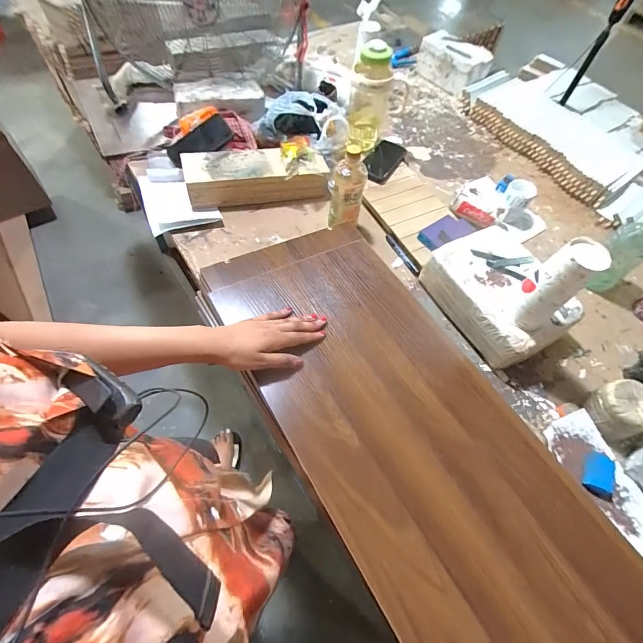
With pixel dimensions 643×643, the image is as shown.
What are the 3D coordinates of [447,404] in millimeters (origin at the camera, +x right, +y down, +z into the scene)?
(194, 128, 555)

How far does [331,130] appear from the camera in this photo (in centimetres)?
95.1

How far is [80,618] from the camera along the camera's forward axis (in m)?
0.165

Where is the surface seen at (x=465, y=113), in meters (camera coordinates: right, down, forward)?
(0.480, -0.691, 1.201)

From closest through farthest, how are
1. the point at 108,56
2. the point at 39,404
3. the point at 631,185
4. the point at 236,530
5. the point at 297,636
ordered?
the point at 39,404 → the point at 236,530 → the point at 631,185 → the point at 297,636 → the point at 108,56

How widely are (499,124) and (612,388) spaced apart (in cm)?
87.5

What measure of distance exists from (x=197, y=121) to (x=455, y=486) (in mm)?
983

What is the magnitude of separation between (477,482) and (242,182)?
76.4 cm

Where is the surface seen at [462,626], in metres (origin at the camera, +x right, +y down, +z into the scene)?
(0.155, 0.336, 0.397)

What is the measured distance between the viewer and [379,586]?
414 millimetres

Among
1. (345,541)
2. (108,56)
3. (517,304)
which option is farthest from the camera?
(108,56)

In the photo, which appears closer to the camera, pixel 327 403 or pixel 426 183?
pixel 327 403

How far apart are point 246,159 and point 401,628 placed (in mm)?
926

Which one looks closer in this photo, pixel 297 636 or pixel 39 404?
pixel 39 404

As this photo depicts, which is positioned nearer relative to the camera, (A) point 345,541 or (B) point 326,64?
(A) point 345,541

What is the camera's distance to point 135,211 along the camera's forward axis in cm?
206.6

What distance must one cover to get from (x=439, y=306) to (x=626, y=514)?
482mm

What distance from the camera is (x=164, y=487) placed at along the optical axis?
0.248 m

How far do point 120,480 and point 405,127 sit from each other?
1259 mm

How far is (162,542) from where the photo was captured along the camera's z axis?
18.1 centimetres

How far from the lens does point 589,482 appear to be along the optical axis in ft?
1.996

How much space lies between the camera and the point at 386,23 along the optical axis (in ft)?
4.989

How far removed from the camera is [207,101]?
951mm
